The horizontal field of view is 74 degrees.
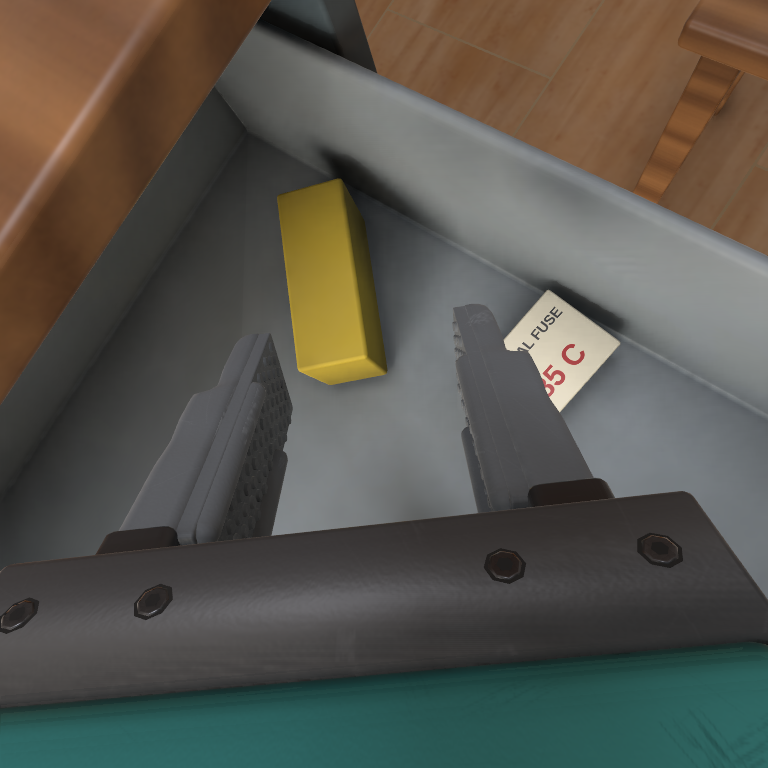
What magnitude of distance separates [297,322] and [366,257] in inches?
2.30

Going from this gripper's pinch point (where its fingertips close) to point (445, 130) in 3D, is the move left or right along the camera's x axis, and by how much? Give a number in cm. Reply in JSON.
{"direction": "right", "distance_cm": 2.6}

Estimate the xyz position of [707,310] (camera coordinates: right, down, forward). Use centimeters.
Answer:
(11.3, -2.6, 17.6)

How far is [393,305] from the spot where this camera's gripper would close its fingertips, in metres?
0.12

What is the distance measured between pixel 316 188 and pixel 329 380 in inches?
3.68

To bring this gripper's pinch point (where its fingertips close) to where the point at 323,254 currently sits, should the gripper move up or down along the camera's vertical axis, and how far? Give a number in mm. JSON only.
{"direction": "up", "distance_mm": 53}

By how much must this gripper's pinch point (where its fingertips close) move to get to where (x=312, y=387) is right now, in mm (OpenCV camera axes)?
(-34, 9, 122)

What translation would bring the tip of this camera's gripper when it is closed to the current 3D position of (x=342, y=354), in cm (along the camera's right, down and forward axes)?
(-1.4, -0.6, 7.3)

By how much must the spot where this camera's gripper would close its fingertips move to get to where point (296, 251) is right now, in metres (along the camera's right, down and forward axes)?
(-0.037, -0.056, 0.086)

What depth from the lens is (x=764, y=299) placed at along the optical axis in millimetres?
151

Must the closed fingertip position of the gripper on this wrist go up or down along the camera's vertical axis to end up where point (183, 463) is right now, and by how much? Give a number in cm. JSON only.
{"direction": "down", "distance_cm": 2.3}

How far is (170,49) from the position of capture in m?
0.12

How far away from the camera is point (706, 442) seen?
230mm

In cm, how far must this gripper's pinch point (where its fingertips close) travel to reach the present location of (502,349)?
4.7

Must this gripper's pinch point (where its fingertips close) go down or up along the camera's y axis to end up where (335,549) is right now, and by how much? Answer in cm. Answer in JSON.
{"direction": "down", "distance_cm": 2.9}

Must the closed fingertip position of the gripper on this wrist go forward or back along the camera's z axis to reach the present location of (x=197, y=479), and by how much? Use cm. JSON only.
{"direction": "back", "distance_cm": 5.7}

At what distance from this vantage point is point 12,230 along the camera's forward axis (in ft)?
0.36

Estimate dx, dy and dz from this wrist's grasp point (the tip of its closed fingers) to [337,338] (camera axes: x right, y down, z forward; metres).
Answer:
(-0.016, -0.013, 0.075)

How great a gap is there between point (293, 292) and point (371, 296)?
43 mm

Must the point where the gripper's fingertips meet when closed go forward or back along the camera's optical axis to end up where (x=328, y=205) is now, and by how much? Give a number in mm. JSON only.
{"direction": "forward", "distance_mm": 86}
